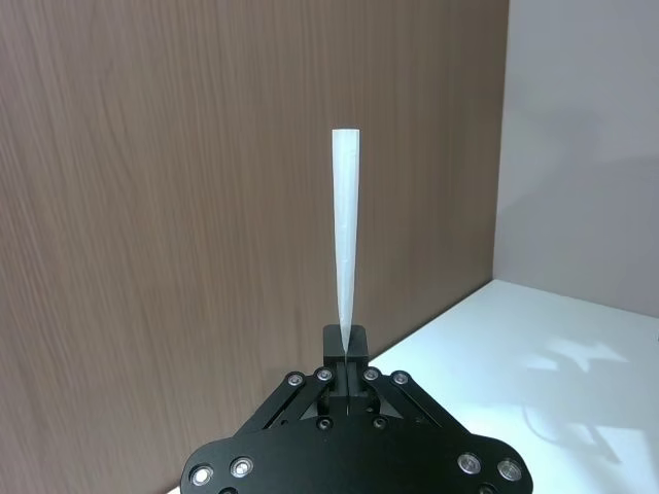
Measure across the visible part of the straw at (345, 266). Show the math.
Real span ≈ 9.3 cm
Edge pixels: (345, 129), (345, 372)
Span in the image = 372 − 129 = 243 px
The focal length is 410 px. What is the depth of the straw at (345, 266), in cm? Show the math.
Depth = focal length × real span / span in the image = 410 × 9.3 / 243 = 15.7 cm
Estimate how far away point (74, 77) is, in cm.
28.0
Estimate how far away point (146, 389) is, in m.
0.361
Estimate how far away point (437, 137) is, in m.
0.606
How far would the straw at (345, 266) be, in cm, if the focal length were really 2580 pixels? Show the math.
Depth = focal length × real span / span in the image = 2580 × 9.3 / 243 = 98.7 cm
